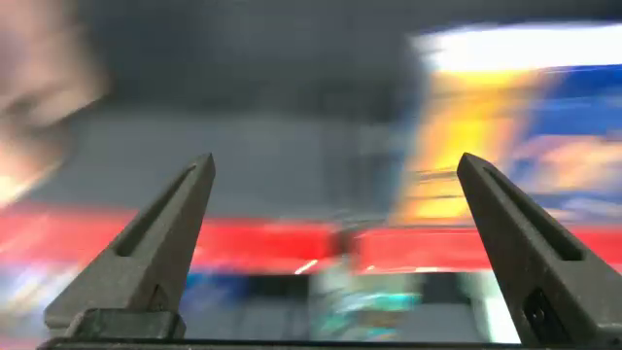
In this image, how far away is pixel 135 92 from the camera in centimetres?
39.0

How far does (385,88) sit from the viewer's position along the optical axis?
398mm

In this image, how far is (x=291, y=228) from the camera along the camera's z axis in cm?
26.9

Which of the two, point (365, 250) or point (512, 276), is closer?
point (512, 276)

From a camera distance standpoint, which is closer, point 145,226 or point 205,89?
point 145,226

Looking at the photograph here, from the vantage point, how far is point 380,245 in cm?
27.2

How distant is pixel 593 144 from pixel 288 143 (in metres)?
0.244

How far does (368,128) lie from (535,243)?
28.2cm

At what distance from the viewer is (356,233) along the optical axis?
10.87 inches

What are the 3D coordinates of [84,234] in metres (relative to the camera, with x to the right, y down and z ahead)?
(-0.199, 0.053, 0.277)

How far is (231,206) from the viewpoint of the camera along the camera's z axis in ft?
0.946

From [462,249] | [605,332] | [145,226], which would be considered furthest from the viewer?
[462,249]

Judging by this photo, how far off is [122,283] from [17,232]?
299 millimetres

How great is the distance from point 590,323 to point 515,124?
142 mm

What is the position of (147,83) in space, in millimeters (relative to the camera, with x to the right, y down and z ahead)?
(-208, -117, 403)

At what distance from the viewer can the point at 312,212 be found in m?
0.284

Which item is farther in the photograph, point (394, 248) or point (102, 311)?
point (394, 248)

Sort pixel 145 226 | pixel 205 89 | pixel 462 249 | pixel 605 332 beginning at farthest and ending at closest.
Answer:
pixel 205 89
pixel 462 249
pixel 145 226
pixel 605 332

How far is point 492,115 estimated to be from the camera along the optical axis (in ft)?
0.569

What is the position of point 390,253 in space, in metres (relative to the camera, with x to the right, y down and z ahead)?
(0.068, 0.068, 0.273)

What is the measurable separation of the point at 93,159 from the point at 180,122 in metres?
0.094

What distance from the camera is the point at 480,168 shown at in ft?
0.365

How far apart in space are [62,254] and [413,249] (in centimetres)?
30.8
